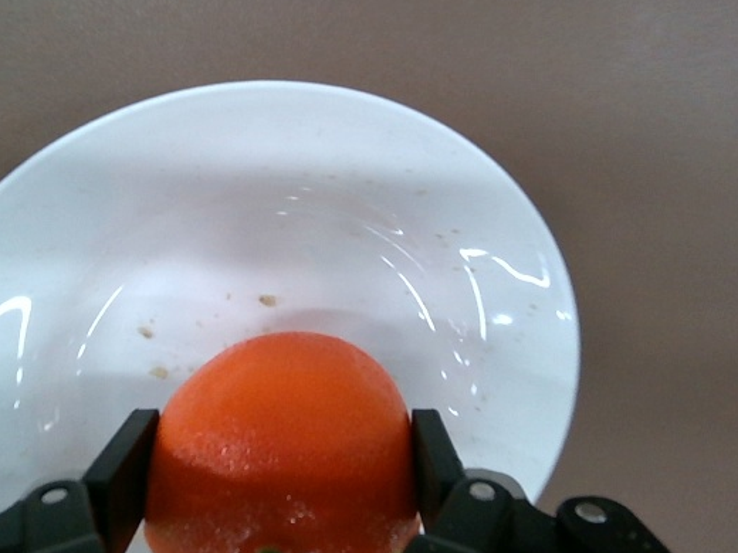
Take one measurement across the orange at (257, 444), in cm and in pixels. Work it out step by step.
Real span ~ 6.4 cm
Edges: (155, 444), (410, 444)
Apparent span = 410 - 155 = 255 px
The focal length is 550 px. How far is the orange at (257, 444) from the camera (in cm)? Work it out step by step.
Depth = focal length * real span / apparent span = 550 * 6.4 / 255 = 13.8 cm
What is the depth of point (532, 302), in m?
0.200
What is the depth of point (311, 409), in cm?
13.3
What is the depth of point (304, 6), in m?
0.184
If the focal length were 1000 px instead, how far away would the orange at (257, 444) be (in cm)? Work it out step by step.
Depth = focal length * real span / apparent span = 1000 * 6.4 / 255 = 25.1 cm
